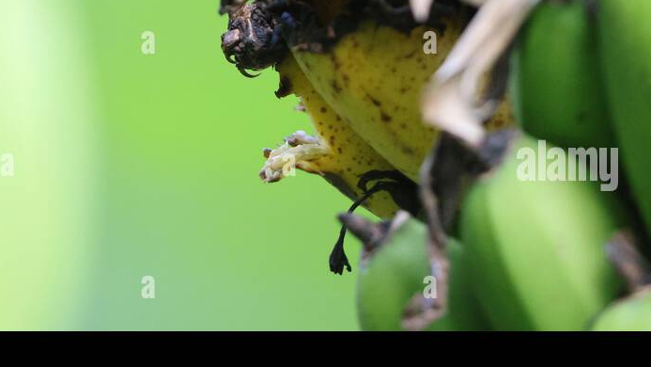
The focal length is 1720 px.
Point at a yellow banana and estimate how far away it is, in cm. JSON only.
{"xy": [327, 147], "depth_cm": 58.5}
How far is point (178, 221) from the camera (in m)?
0.876
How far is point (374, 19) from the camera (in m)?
0.529
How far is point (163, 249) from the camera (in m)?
0.875
